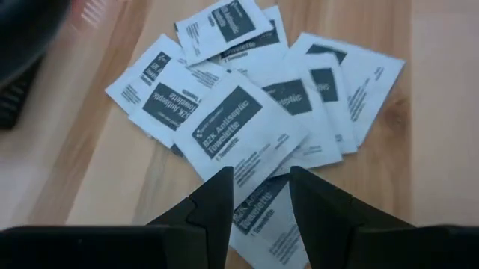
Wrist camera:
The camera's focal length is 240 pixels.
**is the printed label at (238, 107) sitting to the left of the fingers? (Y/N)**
Y

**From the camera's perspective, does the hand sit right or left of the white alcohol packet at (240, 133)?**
right

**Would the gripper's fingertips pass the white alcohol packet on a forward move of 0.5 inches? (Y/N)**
N

